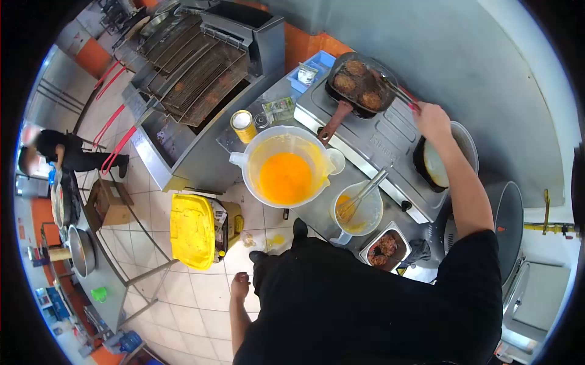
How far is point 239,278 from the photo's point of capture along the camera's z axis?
634mm

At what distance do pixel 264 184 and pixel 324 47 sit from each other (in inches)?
32.89

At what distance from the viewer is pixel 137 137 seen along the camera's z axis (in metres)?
0.63

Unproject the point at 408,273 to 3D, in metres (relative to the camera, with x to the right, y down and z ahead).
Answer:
(0.488, 0.383, 0.697)

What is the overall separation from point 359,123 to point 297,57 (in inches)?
25.63

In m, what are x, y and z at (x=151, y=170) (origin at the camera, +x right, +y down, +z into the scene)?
(-0.658, -0.087, 0.621)

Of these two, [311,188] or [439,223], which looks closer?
[311,188]

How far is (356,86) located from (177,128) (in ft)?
2.65

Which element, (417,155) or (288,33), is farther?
(288,33)

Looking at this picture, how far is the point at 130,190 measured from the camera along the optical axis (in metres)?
1.47

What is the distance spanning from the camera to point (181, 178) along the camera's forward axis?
70.4 cm

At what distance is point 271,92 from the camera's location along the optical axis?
711 mm

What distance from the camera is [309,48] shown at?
0.80m

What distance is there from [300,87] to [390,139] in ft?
1.32

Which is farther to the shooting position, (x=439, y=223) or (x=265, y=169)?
(x=439, y=223)

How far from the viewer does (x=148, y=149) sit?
0.62 metres

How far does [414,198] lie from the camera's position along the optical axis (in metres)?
0.61

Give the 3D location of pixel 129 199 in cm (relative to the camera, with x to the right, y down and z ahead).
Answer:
(-200.0, 11.3, 147.0)

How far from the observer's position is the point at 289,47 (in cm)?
86.4

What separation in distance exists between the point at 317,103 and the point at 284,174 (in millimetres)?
278

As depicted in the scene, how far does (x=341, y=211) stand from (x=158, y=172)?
0.77 metres
